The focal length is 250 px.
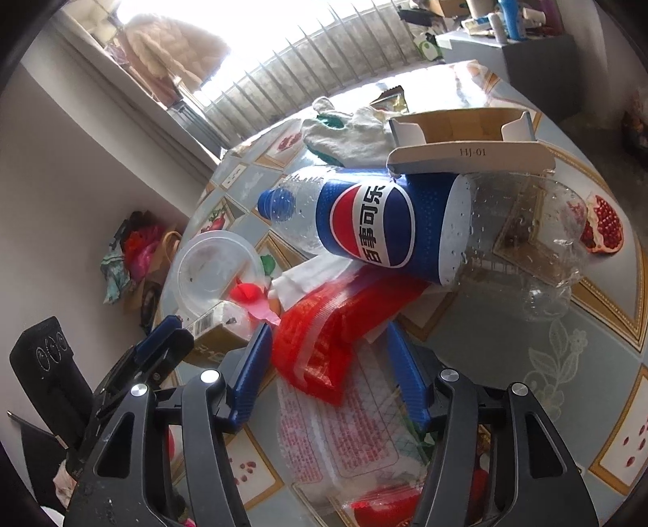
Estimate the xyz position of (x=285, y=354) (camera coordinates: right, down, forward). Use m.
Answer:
(-0.026, 0.048, 0.132)

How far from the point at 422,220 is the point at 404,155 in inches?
1.23

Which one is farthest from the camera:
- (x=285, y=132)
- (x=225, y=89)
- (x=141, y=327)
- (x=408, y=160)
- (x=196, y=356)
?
(x=225, y=89)

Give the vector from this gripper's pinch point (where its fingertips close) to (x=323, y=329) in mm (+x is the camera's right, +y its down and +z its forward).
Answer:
(-5, -4, 1)

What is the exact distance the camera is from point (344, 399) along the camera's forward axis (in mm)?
135

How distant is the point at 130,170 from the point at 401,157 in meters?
1.169

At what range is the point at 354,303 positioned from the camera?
134 mm

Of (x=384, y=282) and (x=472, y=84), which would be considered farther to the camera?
(x=472, y=84)

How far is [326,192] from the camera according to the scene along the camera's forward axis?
13.9 centimetres

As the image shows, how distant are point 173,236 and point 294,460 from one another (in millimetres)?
1080

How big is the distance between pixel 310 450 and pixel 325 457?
12 millimetres

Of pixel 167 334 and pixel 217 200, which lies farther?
pixel 217 200

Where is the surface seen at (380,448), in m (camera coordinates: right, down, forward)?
(0.027, 0.100, 0.110)

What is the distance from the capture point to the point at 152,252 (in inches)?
35.81

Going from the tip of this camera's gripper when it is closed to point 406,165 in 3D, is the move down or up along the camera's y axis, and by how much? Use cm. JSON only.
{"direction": "up", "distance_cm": 7.5}

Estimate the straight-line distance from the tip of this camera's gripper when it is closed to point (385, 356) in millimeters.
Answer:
34

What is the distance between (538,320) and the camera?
9.8 cm

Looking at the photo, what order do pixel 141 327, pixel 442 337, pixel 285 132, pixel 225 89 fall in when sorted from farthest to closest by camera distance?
pixel 225 89
pixel 141 327
pixel 285 132
pixel 442 337

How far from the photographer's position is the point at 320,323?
0.131 meters

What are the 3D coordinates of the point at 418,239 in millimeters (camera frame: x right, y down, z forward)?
(38, -12, 105)

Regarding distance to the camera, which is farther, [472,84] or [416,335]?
[472,84]

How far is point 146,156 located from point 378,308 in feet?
4.032

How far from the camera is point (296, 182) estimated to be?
163 mm

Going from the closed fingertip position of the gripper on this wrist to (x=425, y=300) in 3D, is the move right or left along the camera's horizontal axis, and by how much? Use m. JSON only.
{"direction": "right", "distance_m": 0.055}

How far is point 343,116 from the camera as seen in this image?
19.8cm

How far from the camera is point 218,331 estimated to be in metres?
0.157

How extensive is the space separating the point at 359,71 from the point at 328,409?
208.4 centimetres
